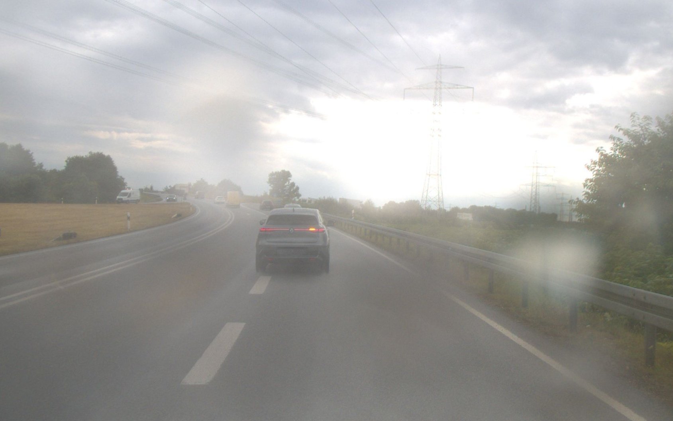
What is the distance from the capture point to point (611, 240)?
15465 mm

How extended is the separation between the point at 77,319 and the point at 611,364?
7022 millimetres

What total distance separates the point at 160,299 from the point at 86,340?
3.24 metres

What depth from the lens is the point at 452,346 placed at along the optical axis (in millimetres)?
7334

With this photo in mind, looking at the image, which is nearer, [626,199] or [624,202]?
[626,199]

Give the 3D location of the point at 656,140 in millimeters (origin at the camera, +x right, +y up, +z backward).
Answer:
(7802, 1633, -15542)

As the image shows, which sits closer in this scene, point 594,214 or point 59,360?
point 59,360

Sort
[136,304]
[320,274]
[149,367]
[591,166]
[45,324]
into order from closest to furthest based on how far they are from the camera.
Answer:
[149,367]
[45,324]
[136,304]
[320,274]
[591,166]

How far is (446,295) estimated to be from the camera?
1162cm

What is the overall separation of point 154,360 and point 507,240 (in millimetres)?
18065

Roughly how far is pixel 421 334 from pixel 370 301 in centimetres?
279

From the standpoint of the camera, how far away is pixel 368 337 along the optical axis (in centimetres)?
786

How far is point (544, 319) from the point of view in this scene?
30.8ft

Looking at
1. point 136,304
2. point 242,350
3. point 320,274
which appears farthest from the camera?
point 320,274

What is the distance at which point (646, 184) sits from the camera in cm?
1521

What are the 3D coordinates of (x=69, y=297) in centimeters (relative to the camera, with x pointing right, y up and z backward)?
(-464, -144, -1130)

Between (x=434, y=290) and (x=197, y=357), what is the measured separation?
6.62 metres

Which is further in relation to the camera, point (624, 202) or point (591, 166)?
point (591, 166)

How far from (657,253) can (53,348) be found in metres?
12.0

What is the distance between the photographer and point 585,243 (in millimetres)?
17693

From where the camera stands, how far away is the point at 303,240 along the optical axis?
1408 centimetres

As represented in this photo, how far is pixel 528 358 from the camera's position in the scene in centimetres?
676

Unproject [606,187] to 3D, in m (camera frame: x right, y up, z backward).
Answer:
(6.56, 0.53, -15.51)
